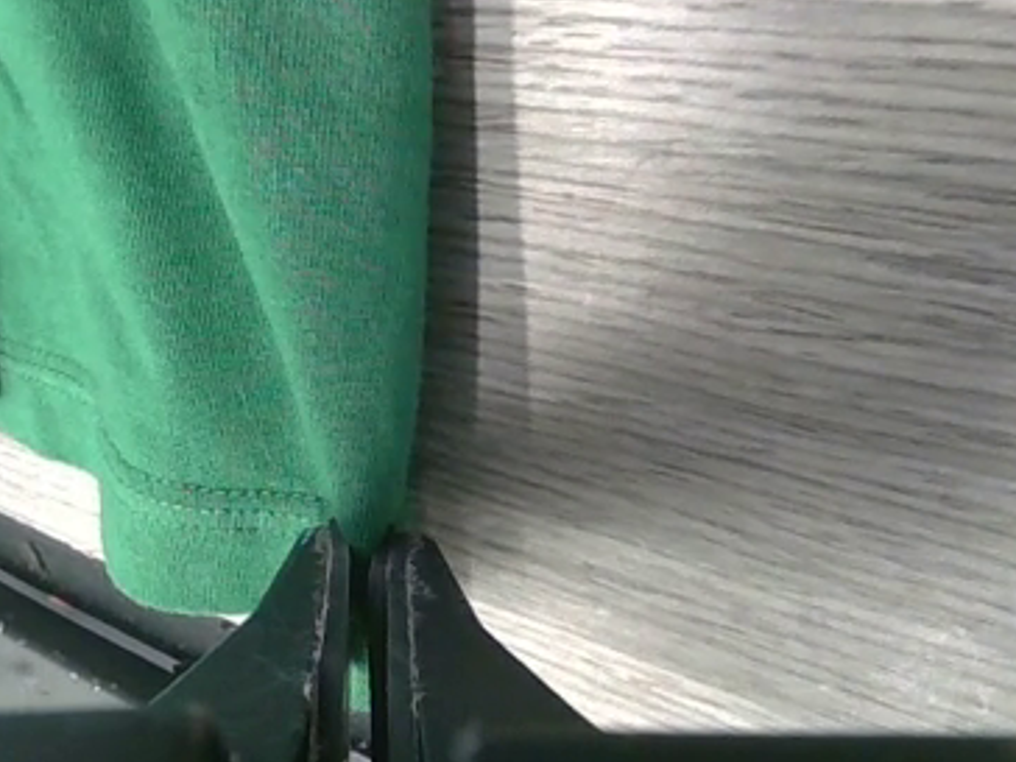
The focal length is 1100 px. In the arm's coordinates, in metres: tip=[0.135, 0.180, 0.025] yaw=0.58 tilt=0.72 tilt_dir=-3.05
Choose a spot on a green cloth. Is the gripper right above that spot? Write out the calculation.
Green cloth: pixel (18, 65)
Where the gripper would land: (431, 514)
Gap right in the picture ≈ -0.060 m
Gap up in the picture ≈ 0.057 m
Picture right, in the arm's axes = (cos(yaw), sin(yaw)) = (cos(0.58), sin(0.58)) = (0.836, 0.548)
Picture up, in the arm's axes = (-sin(yaw), cos(yaw)) = (-0.548, 0.836)
Move = gap right × picture right + gap up × picture up = -0.060 × (0.836, 0.548) + 0.057 × (-0.548, 0.836) = (-0.081, 0.015) m
Goal = tip + move = (0.135, 0.180) + (-0.081, 0.015) = (0.054, 0.195) m
Length of the move = √((-0.081)² + 0.015²) = 0.082 m
Lined up (within 0.02 m)? 0.082 ≥ 0.02, so no
